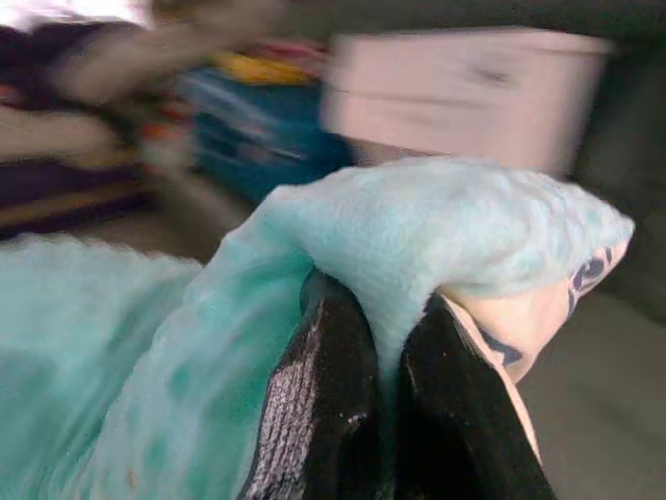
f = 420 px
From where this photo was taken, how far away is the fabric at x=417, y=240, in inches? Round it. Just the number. 3
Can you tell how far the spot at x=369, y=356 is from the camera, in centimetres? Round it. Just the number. 6
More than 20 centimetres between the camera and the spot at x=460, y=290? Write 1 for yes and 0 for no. 0
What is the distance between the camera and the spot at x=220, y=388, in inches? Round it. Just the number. 4
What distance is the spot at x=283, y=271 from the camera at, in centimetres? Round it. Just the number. 11
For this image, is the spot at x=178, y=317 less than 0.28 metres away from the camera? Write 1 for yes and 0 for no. 1
